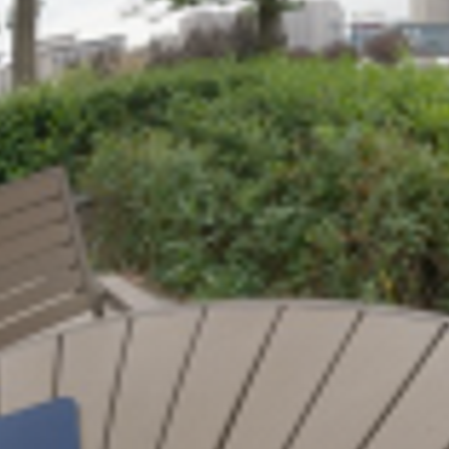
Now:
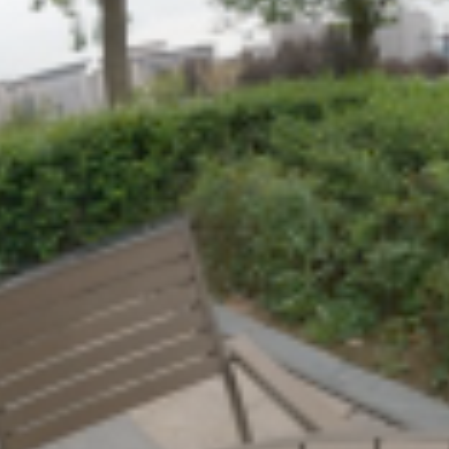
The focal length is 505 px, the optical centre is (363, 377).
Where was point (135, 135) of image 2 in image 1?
[36, 116]
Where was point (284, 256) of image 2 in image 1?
[175, 225]
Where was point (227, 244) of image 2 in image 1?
[119, 218]
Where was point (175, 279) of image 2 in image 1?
[49, 217]
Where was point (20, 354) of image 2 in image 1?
out of view
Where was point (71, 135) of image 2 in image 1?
out of view
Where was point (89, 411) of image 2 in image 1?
out of view
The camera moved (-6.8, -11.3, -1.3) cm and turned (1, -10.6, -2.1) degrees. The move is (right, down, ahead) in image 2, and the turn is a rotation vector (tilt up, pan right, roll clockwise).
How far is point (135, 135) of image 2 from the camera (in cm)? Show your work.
In image 1: (36, 116)
Lens distortion: too large to triangulate
Depth ≈ 266.1 cm
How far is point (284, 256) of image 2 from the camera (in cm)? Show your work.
In image 1: (175, 225)
Lens distortion: too large to triangulate
Depth ≈ 222.5 cm
